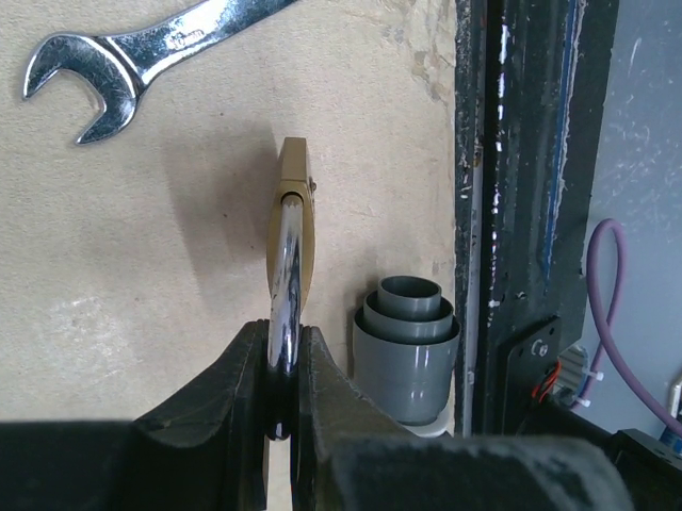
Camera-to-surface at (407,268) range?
I'd say 26.7 centimeters.
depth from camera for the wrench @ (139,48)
Its depth is about 14.8 centimeters.
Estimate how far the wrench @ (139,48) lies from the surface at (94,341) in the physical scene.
I'd say 10.7 centimeters.
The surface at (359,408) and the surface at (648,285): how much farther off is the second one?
41.1 centimeters.
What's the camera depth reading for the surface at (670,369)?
Roughly 63.4 centimeters from the viewpoint.
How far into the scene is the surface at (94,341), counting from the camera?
Estimated at 16.8 centimeters.
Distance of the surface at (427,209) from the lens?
Depth: 26.3 centimeters.
